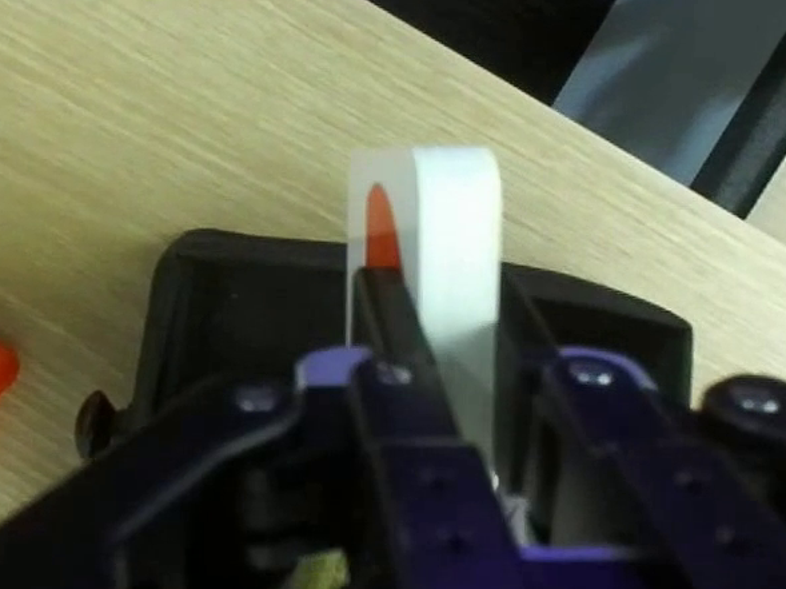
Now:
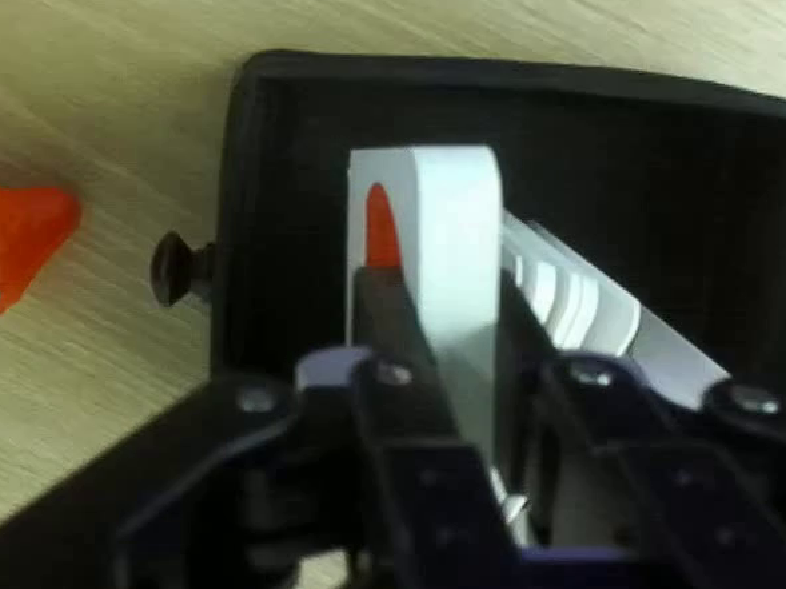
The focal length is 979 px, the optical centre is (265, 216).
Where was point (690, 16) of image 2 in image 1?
[575, 221]
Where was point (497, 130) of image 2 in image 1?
hidden
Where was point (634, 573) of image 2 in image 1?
on the gripper
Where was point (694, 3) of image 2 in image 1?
[579, 209]
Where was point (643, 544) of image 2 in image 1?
on the gripper
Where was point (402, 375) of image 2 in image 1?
on the gripper
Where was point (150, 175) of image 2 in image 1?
[85, 335]
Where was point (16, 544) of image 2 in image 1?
on the gripper
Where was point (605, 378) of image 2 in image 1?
on the gripper
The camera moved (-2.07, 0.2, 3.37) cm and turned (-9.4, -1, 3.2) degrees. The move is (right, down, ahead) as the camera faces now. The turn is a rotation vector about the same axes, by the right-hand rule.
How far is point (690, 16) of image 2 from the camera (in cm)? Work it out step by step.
Match in image 1: (575, 221)
Lens distortion: small
Corrected for the turn = (575, 221) rotated by (9.4, 1, -3.2) degrees = (594, 40)
Parallax in x = 594 - 690 = -96 px
Pixels from centre = 594 - 265 = 329 px
Depth = (focal length * move right - pixels from centre * move ahead) / parallax = (979 * (-2.07) - 329 * 3.37) / (-96) = (-2026.53 - 1108.73) / (-96) = -3135.26 / (-96) = 32.7 cm
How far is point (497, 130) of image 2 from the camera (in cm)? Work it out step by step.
Match in image 1: hidden, so can't triangulate
Depth: about 32.5 cm
